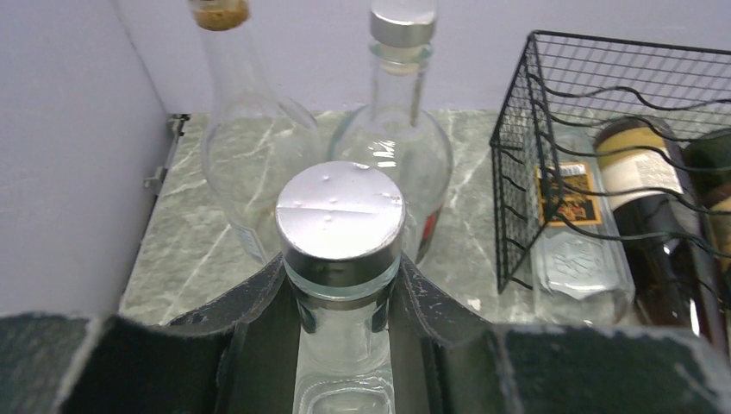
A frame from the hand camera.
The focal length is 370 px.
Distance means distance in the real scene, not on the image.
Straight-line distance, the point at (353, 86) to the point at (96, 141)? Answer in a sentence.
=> It comes to 28.9 cm.
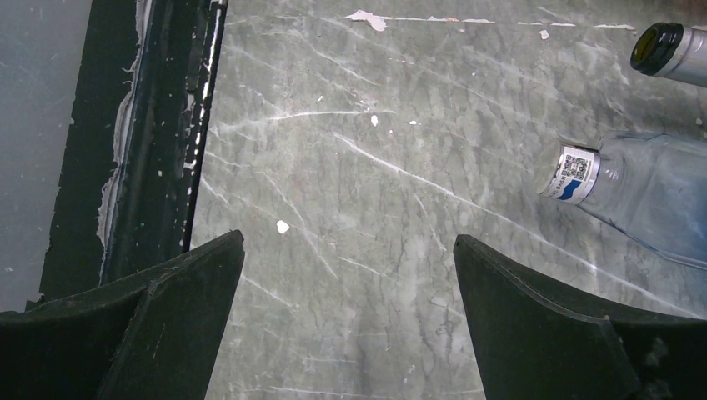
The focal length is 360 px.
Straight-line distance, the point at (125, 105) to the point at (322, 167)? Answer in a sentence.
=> It comes to 17.4 cm.
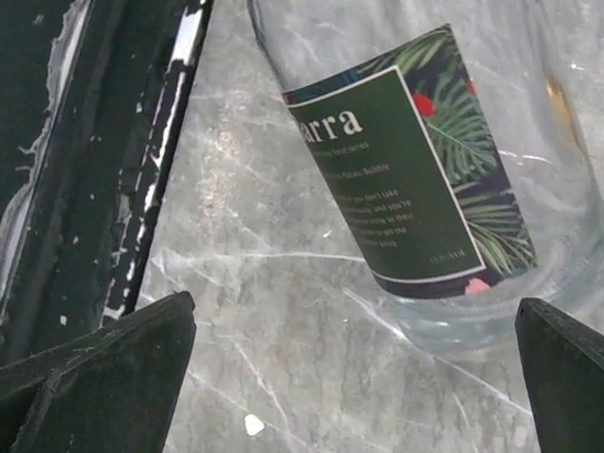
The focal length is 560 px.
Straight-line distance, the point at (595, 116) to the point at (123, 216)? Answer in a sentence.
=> It comes to 26.1 cm.
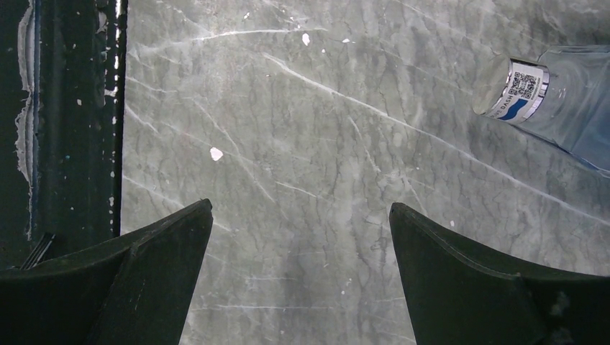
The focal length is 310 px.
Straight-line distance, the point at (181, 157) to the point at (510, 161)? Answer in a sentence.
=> It comes to 24.2 cm.
